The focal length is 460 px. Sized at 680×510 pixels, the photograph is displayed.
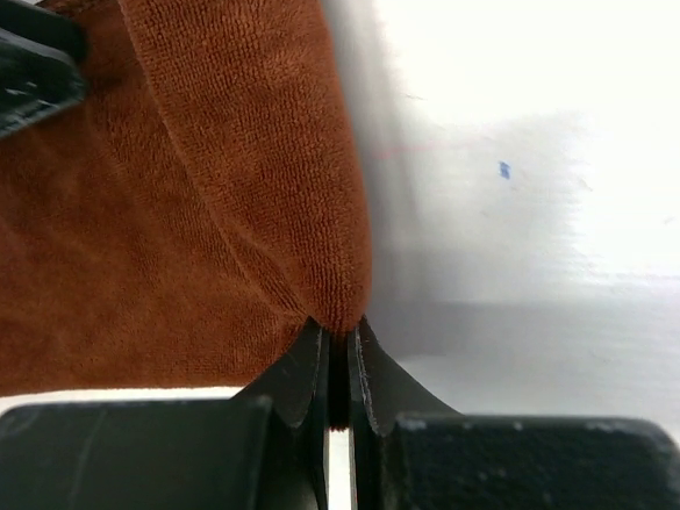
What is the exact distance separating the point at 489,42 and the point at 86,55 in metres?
0.13

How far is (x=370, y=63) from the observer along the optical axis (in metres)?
0.13

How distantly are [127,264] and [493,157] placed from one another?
0.13 metres

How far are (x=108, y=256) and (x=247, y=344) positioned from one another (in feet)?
0.21

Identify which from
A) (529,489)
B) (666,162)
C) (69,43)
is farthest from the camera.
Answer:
(69,43)

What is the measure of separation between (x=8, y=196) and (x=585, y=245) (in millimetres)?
207

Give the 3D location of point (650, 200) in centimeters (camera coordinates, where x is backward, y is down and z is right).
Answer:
(-11.7, -1.4, 8.1)

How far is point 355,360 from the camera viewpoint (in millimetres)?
101

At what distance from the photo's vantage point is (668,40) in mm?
107

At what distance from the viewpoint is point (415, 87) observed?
0.13m

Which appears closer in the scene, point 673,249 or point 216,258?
point 673,249

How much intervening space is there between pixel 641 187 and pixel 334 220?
8.1 centimetres

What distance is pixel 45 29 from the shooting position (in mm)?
147

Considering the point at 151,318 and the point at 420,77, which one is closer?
the point at 420,77

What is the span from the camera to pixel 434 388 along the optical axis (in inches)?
6.20

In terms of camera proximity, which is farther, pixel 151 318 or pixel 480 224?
pixel 151 318

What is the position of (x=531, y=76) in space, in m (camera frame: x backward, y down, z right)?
(-0.119, -0.047, 0.050)

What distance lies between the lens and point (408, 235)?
5.67 inches

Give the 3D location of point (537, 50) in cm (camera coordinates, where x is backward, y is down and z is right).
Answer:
(-11.7, -5.2, 5.0)

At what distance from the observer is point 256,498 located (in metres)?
0.04

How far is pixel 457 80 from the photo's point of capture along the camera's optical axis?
0.412ft

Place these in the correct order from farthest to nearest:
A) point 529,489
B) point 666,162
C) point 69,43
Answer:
1. point 69,43
2. point 666,162
3. point 529,489
